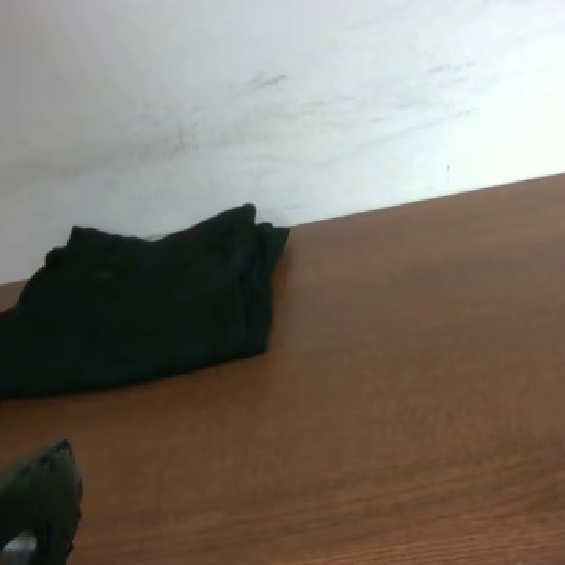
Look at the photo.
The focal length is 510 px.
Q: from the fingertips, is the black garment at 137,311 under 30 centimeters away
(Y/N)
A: N
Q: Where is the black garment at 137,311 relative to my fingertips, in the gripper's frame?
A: 18.3 centimeters to the left; 16.3 centimeters down; 35.2 centimeters forward
